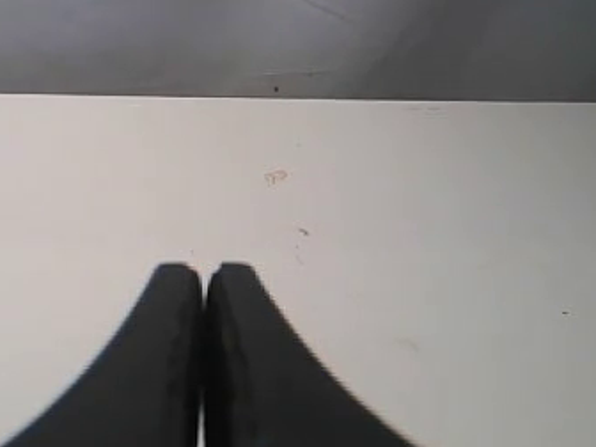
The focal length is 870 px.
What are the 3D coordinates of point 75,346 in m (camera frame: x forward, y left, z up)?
(0.431, 0.110, -0.061)

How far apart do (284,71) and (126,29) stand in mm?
191

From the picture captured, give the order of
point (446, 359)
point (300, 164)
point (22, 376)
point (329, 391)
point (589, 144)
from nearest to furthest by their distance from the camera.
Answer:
1. point (329, 391)
2. point (22, 376)
3. point (446, 359)
4. point (300, 164)
5. point (589, 144)

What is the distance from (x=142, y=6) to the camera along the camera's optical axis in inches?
37.30

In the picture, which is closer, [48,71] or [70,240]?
[70,240]

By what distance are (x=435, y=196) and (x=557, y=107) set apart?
196 millimetres

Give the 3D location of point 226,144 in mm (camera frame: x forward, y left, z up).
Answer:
(627, 51, 56)

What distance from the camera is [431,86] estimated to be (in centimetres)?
104.4

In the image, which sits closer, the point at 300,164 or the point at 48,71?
the point at 300,164

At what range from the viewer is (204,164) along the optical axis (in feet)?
1.974

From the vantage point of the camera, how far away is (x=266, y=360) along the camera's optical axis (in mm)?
91

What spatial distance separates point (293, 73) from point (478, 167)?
437mm

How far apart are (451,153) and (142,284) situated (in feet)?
0.868

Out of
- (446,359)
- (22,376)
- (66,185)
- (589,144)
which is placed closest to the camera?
(22,376)

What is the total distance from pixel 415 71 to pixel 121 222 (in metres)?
0.586

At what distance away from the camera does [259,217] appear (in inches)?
21.49

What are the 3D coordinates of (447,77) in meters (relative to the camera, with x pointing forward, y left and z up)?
(1.040, -0.174, 0.172)

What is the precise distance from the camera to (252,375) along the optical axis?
0.088m

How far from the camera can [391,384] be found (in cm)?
42.9

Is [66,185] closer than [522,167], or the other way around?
[66,185]

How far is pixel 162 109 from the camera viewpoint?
67.4 cm

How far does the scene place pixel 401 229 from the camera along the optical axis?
0.546 m

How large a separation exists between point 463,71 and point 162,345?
98.6 cm
